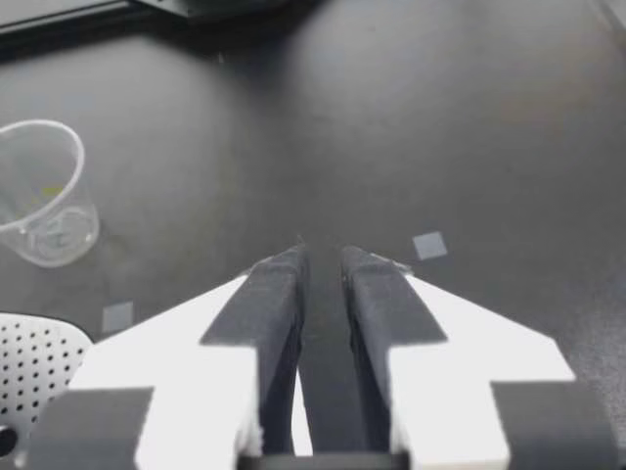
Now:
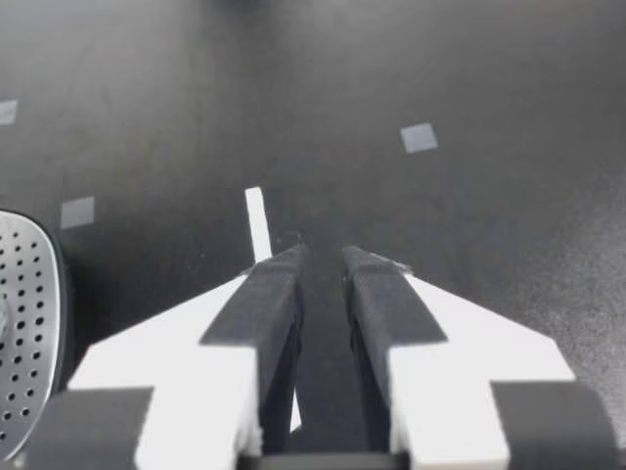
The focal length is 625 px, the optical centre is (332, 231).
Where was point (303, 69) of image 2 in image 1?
[322, 182]
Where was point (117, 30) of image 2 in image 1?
[154, 148]
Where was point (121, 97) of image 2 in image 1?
[157, 209]
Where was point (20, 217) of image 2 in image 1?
[66, 325]
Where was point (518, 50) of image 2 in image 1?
[517, 163]
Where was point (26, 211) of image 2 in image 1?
[72, 319]
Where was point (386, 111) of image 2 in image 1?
[398, 221]
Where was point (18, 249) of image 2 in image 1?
[65, 354]
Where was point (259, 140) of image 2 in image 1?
[283, 249]
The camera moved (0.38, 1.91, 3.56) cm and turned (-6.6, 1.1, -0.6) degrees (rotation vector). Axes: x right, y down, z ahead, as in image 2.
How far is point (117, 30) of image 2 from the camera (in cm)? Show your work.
In image 1: (154, 148)
Lens distortion: small
With the camera's turn undone = (154, 148) rotated by (6.6, -1.1, 0.6) degrees = (138, 71)
Parallax in y = 71 - 30 = 41 px
Pixels from centre = 71 - 231 = -160 px
Depth = (focal length * move down - pixels from centre * move ahead) / parallax = (625 * 1.91 - (-160) * 3.56) / 41 = (1193.75 - (-569.6)) / 41 = 1763.35 / 41 = 43.0 cm
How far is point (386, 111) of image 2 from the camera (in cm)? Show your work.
In image 1: (398, 221)
Lens distortion: small
With the camera's turn undone = (398, 221) rotated by (6.6, -1.1, 0.6) degrees = (387, 149)
Parallax in y = 149 - 111 = 38 px
Pixels from centre = 149 - 231 = -82 px
Depth = (focal length * move down - pixels from centre * move ahead) / parallax = (625 * 1.91 - (-82) * 3.56) / 38 = (1193.75 - (-291.92)) / 38 = 1485.67 / 38 = 39.1 cm
